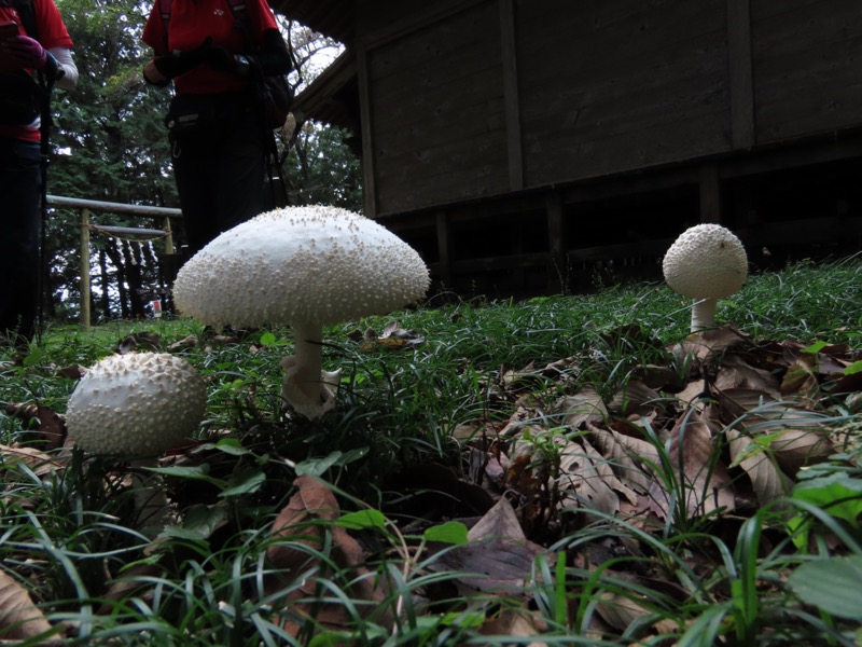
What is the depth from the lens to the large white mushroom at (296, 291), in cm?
32.9
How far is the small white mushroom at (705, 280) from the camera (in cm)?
59.4
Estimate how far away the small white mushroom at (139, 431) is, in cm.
32.6
